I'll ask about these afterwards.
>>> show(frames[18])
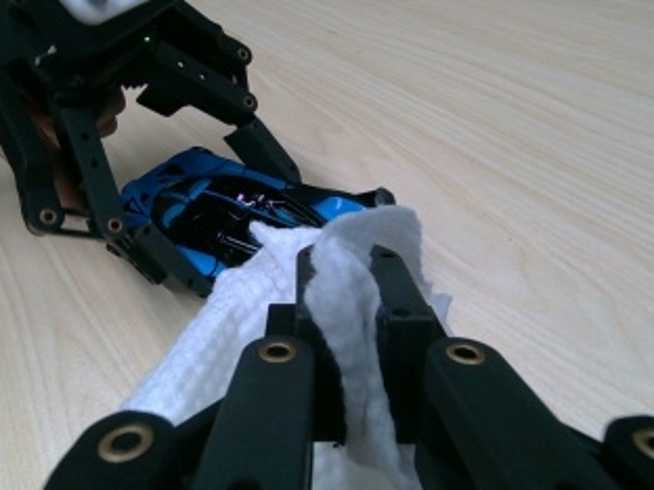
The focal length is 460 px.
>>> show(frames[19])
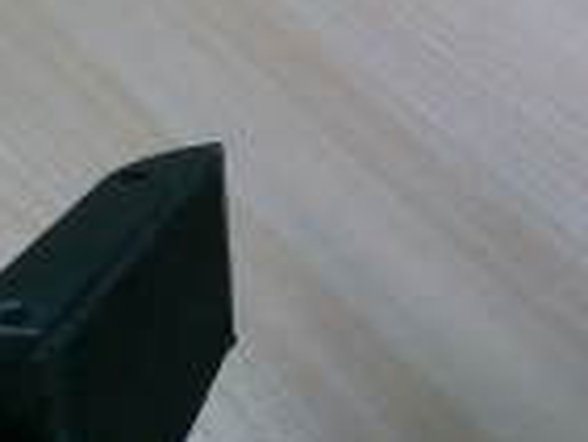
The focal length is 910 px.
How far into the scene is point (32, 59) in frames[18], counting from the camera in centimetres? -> 15.0 cm
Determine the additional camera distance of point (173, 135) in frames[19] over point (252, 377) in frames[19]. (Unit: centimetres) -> 2.6 cm
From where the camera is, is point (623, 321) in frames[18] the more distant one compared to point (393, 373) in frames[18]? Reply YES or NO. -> YES
